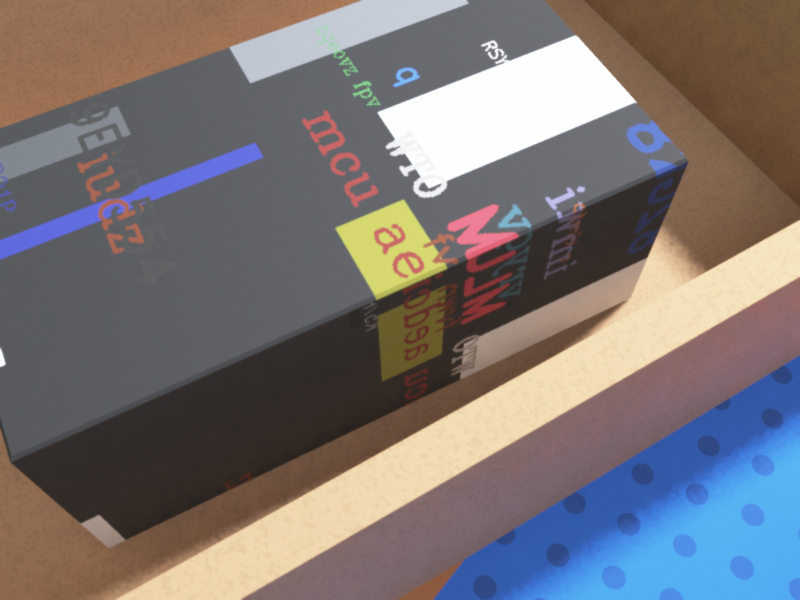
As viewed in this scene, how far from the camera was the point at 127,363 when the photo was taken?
0.585ft

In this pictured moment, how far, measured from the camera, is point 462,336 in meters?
0.224

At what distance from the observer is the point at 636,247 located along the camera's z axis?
23.2 cm

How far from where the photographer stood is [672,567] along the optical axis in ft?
0.732

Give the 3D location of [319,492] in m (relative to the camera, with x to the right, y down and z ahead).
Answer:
(-0.015, 0.036, 0.157)

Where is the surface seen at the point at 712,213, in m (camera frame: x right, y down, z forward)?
(0.102, -0.028, 0.278)

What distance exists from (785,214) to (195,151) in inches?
7.44

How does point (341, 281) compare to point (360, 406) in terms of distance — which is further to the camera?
point (360, 406)

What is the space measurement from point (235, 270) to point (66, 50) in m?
0.126

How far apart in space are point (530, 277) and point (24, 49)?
0.557ft

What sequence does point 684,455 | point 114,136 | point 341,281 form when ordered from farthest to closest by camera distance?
point 684,455
point 114,136
point 341,281

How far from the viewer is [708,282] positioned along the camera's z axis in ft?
0.588

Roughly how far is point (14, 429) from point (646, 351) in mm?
128

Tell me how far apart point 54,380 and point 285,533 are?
62mm

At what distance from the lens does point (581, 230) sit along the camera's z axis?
20.8 centimetres

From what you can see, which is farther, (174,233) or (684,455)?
(684,455)

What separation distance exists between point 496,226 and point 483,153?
0.022m

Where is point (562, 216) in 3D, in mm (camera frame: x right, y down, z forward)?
(38, -19, 197)

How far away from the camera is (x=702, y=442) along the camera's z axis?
0.790 feet

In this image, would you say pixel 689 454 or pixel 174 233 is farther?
pixel 689 454

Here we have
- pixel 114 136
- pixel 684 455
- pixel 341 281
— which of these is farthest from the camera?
pixel 684 455

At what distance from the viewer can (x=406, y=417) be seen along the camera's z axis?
0.242 metres

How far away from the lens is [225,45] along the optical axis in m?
0.298
